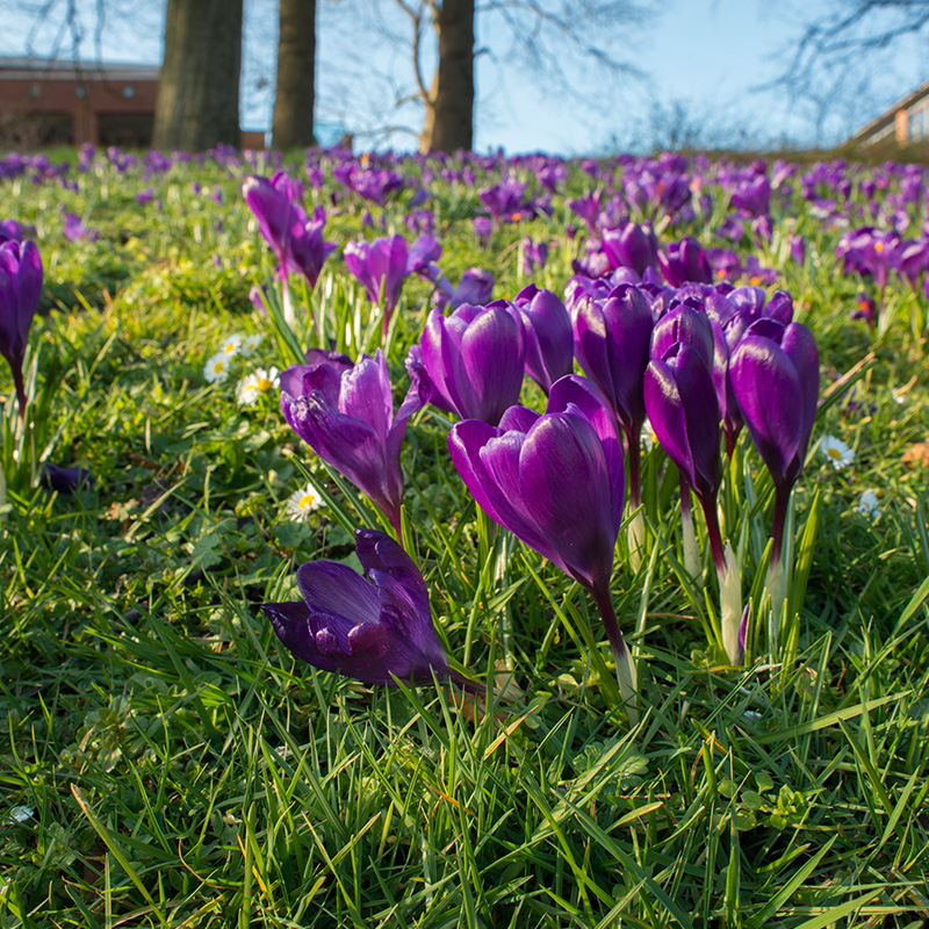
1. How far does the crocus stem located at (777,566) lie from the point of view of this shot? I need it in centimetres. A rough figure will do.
32 centimetres.
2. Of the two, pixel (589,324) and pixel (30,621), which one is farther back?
Pixel (30,621) is farther.
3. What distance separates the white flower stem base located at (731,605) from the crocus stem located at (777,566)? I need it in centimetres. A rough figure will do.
Roughly 2 centimetres in a straight line.
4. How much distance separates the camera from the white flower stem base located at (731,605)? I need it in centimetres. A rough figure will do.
32 centimetres.
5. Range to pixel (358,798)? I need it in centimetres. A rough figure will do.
It's about 30 centimetres away.
